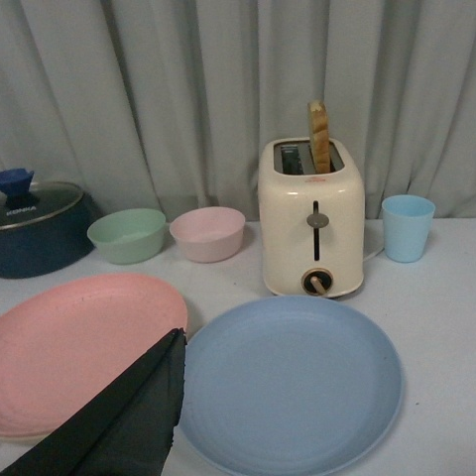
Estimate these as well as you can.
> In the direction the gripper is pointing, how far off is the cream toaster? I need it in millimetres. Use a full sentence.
In the pointing direction, the distance still to close between the jaws and the cream toaster is 331 mm.
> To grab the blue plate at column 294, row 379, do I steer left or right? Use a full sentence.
To bring the tool in line with the blue plate at column 294, row 379, nudge it left.
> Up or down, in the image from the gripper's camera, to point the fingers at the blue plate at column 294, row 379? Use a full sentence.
To point straight at the blue plate at column 294, row 379, the robot's hand shifts in its camera picture down.
